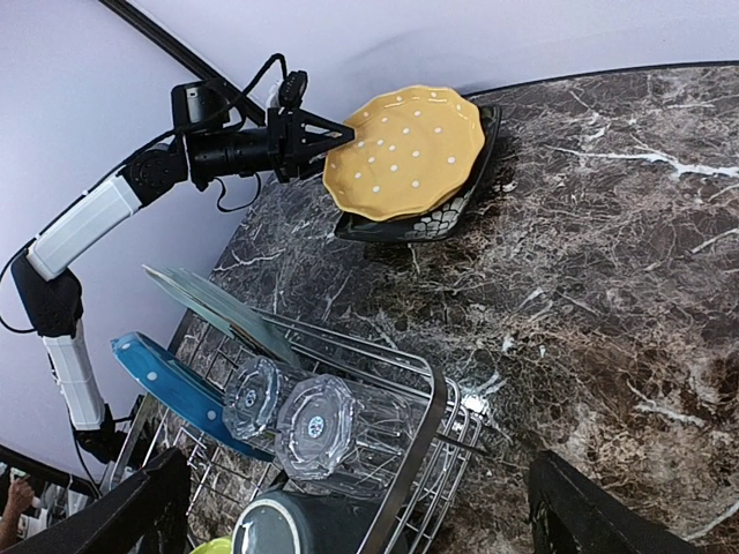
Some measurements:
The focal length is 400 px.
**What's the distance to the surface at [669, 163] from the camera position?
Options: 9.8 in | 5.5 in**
9.8 in

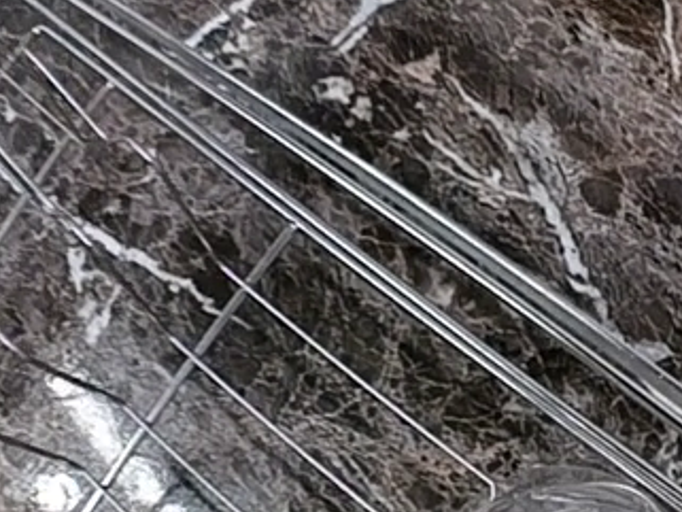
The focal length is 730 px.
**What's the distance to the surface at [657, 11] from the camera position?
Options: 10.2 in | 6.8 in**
10.2 in

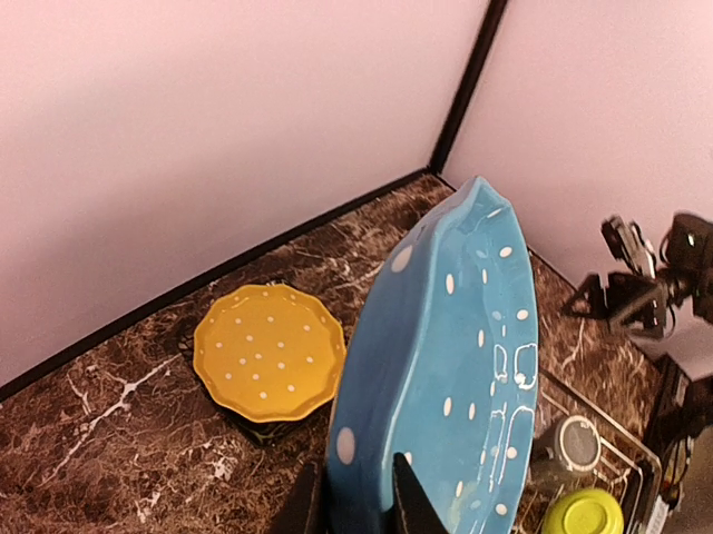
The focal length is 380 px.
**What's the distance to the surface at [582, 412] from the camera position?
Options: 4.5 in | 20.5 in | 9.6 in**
20.5 in

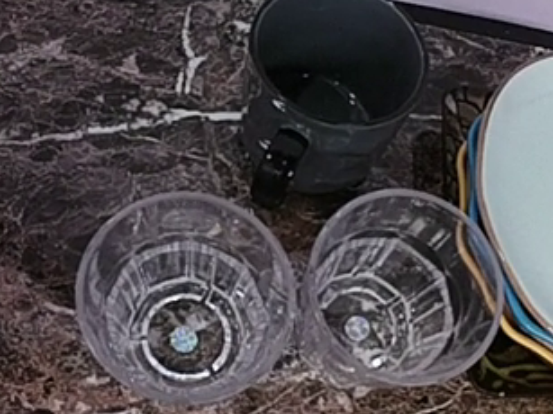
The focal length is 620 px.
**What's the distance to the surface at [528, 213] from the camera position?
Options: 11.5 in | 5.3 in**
11.5 in

